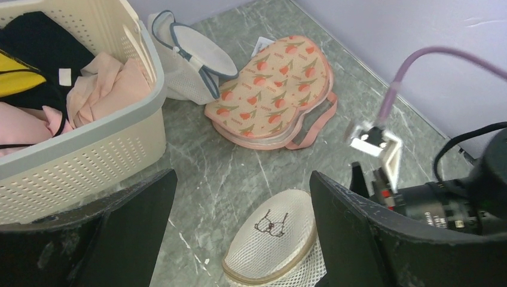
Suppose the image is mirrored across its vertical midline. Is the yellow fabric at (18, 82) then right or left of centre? right
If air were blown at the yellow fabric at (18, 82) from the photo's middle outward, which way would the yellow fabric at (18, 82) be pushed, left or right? left
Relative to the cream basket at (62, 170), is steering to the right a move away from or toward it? away from
